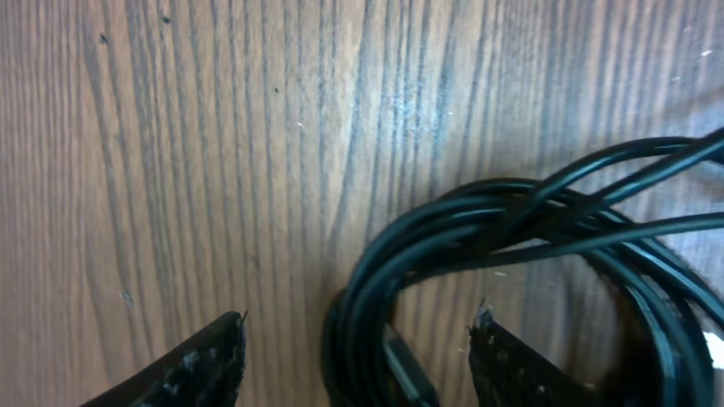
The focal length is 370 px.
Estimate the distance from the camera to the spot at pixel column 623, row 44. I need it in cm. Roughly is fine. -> 11 centimetres
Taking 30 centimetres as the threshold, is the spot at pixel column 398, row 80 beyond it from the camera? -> no
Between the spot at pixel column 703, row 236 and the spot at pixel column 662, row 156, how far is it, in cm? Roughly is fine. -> 3 centimetres
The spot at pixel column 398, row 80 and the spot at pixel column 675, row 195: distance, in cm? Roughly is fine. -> 10 centimetres
